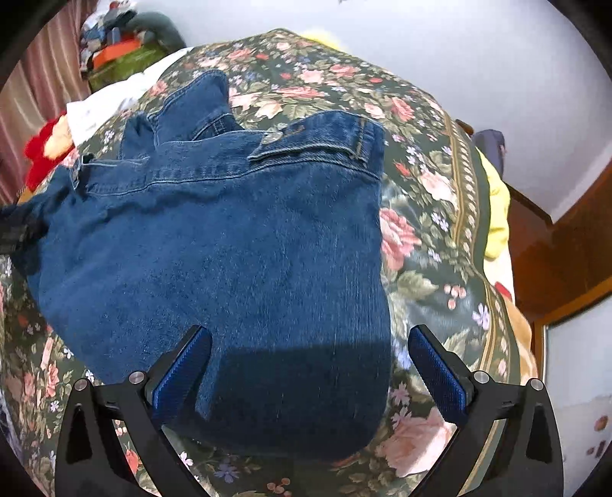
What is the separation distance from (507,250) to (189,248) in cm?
44.6

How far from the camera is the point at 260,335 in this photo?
116mm

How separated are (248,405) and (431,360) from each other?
9.0cm

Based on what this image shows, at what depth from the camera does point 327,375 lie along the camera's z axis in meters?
0.11

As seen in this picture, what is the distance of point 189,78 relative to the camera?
0.36 metres

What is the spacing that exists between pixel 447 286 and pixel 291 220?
0.12 m

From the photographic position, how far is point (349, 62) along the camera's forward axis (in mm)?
411

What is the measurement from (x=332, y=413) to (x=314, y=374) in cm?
2.3

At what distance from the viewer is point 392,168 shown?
219 mm

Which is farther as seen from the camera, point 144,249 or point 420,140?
point 420,140

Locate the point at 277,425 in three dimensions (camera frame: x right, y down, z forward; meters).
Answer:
(-0.016, 0.085, 0.096)

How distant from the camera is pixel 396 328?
15.2 centimetres

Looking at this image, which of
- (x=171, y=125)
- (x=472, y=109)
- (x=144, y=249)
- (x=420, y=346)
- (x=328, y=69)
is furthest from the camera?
(x=472, y=109)

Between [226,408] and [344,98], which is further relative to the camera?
[344,98]

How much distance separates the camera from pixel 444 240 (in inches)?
7.13

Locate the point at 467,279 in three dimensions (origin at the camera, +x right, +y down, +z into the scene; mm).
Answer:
(123, 17, 152)

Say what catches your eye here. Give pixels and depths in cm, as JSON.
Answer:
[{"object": "yellow sheet", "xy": [495, 207], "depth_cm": 25.3}, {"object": "bedspread", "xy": [421, 214], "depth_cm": 18.6}]

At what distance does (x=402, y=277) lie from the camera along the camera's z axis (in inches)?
6.31
